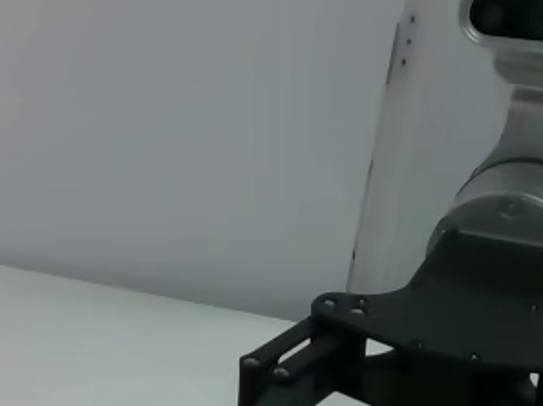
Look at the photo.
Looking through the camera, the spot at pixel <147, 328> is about 74cm away.
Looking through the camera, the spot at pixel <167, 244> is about 83cm away.
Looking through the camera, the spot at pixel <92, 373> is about 65cm away.
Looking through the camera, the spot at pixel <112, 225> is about 83cm away.
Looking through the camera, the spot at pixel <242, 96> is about 80cm away.
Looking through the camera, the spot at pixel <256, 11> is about 79cm away.
